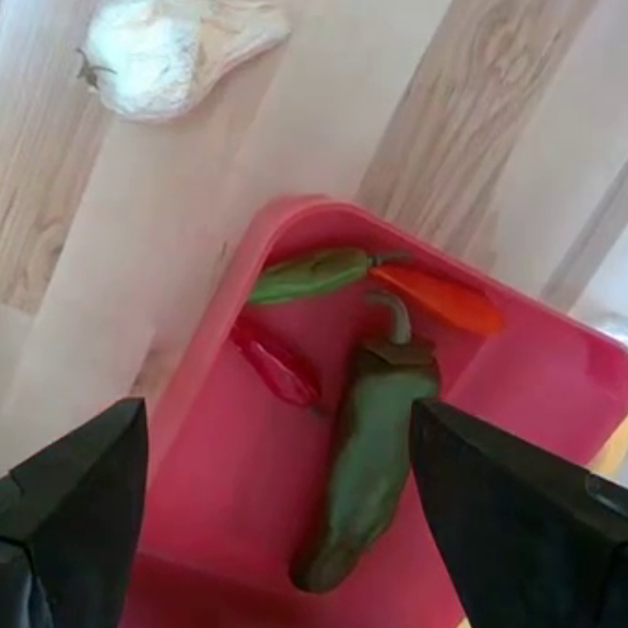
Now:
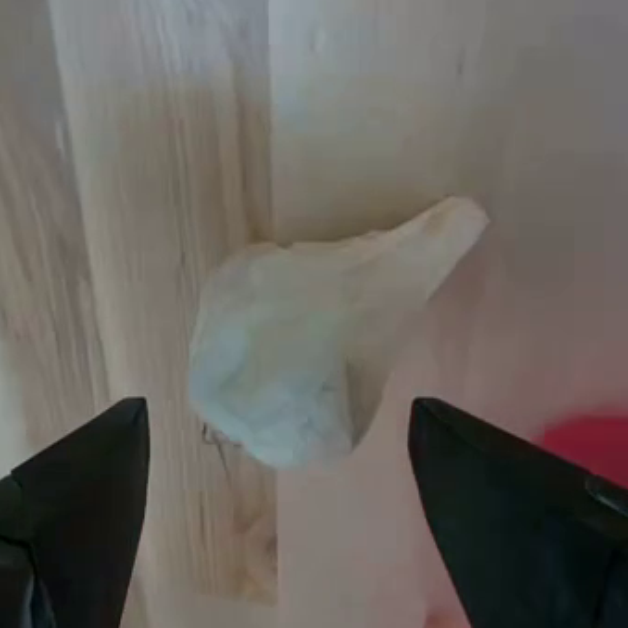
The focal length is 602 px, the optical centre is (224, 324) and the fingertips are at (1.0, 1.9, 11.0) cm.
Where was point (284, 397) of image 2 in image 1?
[164, 38]
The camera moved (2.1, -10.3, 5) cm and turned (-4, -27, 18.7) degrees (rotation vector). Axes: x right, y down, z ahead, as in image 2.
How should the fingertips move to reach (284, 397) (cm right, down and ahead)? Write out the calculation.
Match in image 1: (164, 38)
Lens distortion: small
With the camera's turn undone = (164, 38) rotated by (4, 27, -18.7) degrees = (350, -36)
Parallax in y = -36 − 397 = -433 px
Pixels from centre = -36 − 324 = -360 px
Depth = (focal length × move down − pixels from centre × move ahead) ÷ parallax = (602 × (-10.3) − (-360) × 5) ÷ (-433) = (-6200.6 − (-1800)) ÷ (-433) = -4400.6 ÷ (-433) = 10.2 cm
Right of the camera = (x − centre x) × depth ÷ focal length = (284 − 224) × 10.2 ÷ 602 = 1.0 cm
Down from the camera = (y − centre y) × depth ÷ focal length = (397 − 324) × 10.2 ÷ 602 = 1.2 cm
From the fingertips = (right, down, depth) − fingertips = (1.0, 1.2, 10.2) − (1.0, 1.9, 11.0) = (0.0, -0.7, -0.8) cm
Between the fingers? yes
